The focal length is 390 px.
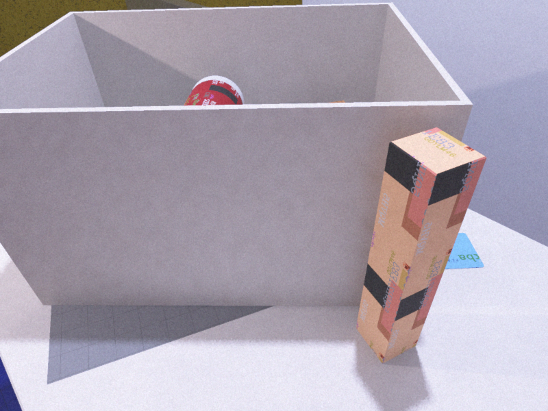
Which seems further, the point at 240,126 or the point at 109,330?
the point at 109,330

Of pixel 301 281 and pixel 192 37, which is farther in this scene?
pixel 192 37

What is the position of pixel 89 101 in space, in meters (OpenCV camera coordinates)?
(-0.235, -0.133, 0.502)

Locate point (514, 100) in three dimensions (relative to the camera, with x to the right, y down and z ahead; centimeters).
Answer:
(44.7, -19.5, 73.1)

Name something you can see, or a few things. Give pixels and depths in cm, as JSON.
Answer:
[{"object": "box", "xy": [414, 235], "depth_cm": 25.4}]

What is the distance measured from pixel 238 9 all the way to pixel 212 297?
1.074 feet

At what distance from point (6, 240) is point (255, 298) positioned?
0.764ft

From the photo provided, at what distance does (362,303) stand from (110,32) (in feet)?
1.40

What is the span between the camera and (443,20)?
29.94 inches

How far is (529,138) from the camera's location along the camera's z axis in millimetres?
743

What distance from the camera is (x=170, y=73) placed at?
51.0 centimetres

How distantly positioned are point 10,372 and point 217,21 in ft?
1.39

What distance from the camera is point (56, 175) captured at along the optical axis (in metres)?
0.30

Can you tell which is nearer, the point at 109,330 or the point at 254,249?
the point at 254,249

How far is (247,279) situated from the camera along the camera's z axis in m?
0.38

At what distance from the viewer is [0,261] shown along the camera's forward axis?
46.5 cm

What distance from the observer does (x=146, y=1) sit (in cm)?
245.9

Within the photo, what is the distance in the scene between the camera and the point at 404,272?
0.28 m
